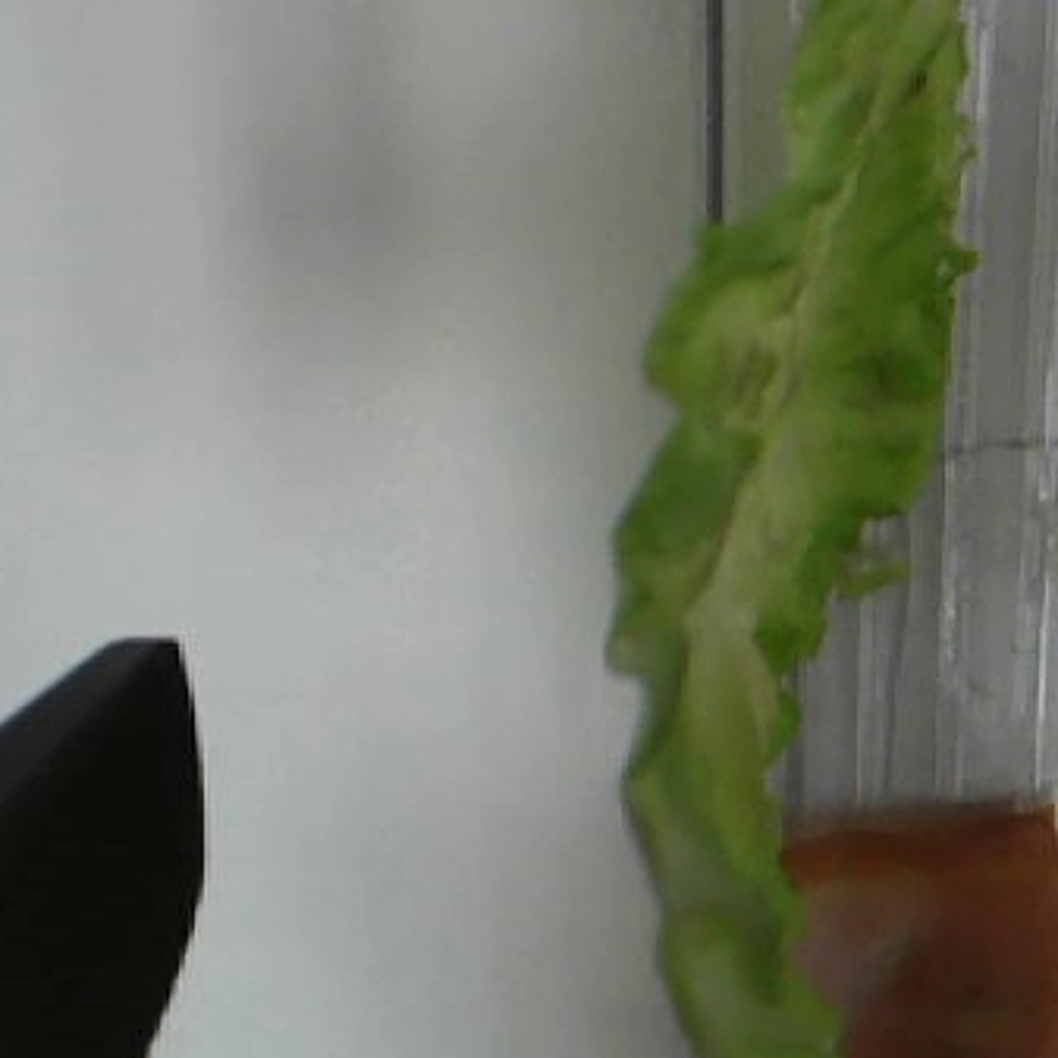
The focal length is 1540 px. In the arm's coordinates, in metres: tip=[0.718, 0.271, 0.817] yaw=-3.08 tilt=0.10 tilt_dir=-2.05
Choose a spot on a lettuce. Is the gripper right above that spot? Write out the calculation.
Lettuce: at (798, 466)
Going straight down, the gripper lands at: (604, 389)
Offset right in the picture ≈ 0.024 m
Offset up in the picture ≈ -0.004 m
Picture right, in the arm's axes = (cos(yaw), sin(yaw)) = (cos(-3.08), sin(-3.08)) = (-0.998, -0.062)
Picture up, in the arm's axes = (-sin(yaw), cos(yaw)) = (0.062, -0.998)
Move = offset right × picture right + offset up × picture up = 0.024 × (-0.998, -0.062) + (-0.004) × (0.062, -0.998) = (-0.024, 0.003) m
Goal = tip + move = (0.718, 0.271) + (-0.024, 0.003) = (0.694, 0.274) m
Length of the move = √((-0.024)² + 0.003²) = 0.024 m
Lined up (within 0.02 m)? 0.024 ≥ 0.02, so no
